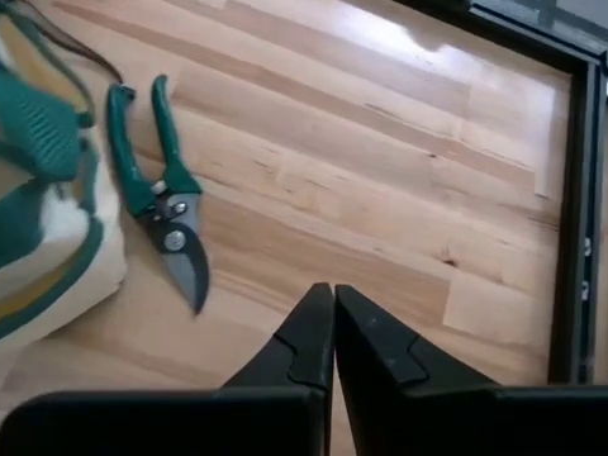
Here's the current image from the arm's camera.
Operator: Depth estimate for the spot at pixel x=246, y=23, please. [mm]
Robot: 340mm.
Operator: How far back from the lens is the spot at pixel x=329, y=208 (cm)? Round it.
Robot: 31cm.
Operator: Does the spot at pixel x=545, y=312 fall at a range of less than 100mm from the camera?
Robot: No.
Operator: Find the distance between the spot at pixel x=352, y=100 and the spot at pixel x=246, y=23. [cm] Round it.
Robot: 11cm.
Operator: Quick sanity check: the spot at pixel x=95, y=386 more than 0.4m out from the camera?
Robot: No.
